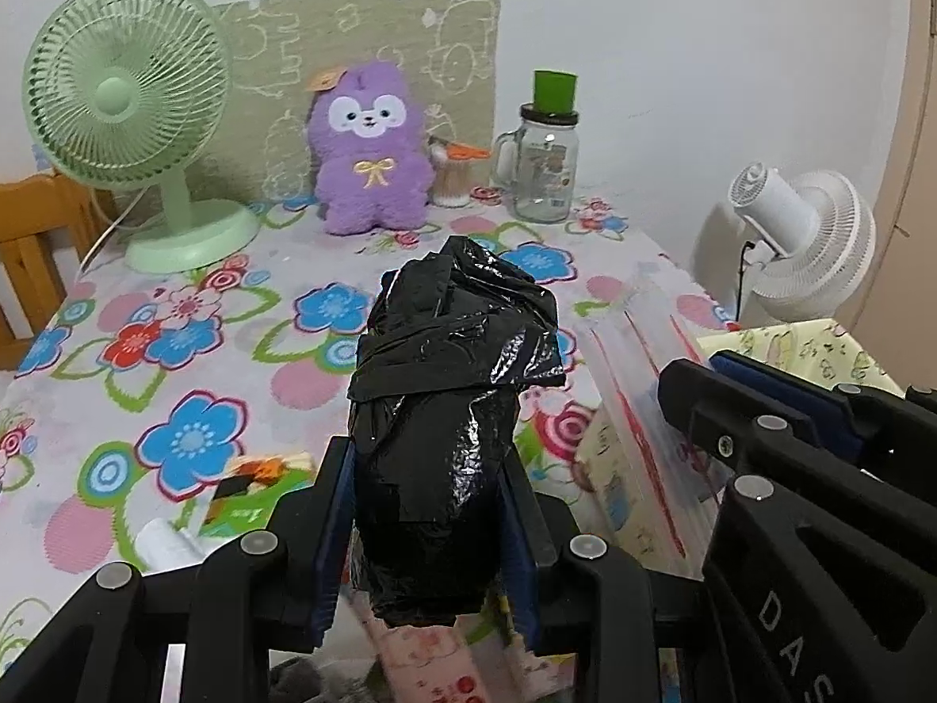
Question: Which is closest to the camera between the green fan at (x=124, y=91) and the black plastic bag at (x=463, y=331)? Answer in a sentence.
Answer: Of the green fan at (x=124, y=91) and the black plastic bag at (x=463, y=331), the shallower in depth is the black plastic bag.

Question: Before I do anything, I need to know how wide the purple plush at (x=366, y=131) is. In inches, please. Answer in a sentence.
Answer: From the image, the width of the purple plush at (x=366, y=131) is estimated at 5 inches.

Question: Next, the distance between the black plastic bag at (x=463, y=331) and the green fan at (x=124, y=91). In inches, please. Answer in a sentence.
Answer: The Euclidean distance from the black plastic bag at (x=463, y=331) to the green fan at (x=124, y=91) measures 16 inches.

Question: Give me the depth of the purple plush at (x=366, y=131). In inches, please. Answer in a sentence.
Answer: In this image, the depth of the purple plush at (x=366, y=131) is roughly 21 inches.

